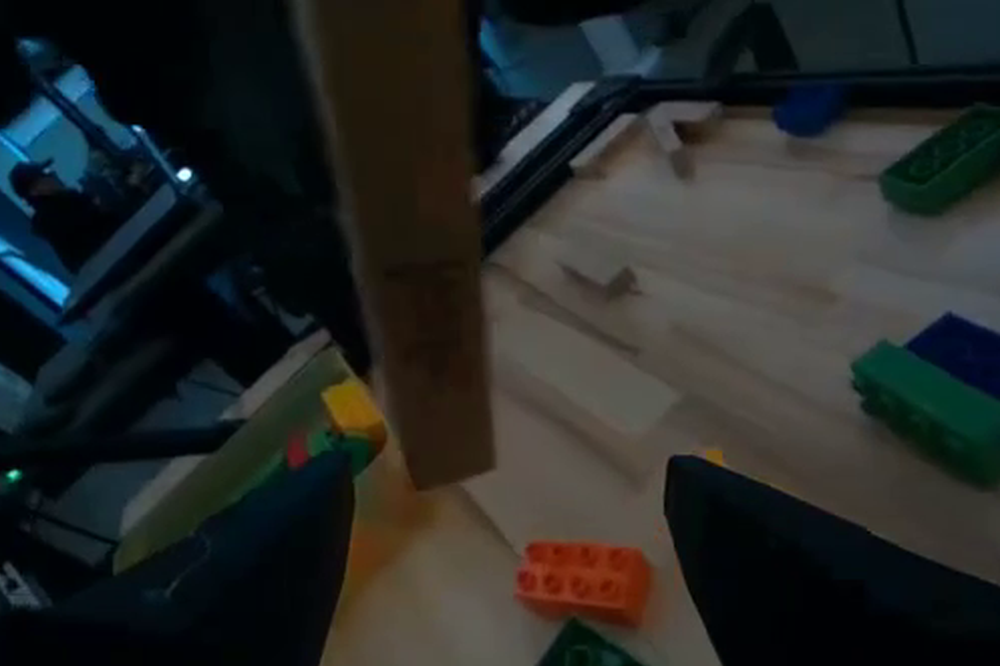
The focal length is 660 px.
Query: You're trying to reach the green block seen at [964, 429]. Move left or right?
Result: right
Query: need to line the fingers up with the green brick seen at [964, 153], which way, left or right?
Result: right
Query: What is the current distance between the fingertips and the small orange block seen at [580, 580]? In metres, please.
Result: 0.231m
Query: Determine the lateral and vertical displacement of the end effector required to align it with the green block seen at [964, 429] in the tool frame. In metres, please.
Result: 0.184m right and 0.054m down
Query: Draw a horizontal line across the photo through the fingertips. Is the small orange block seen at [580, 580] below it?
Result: yes
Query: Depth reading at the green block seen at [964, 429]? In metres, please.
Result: 0.248m
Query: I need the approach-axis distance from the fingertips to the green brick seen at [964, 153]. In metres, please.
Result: 0.276m
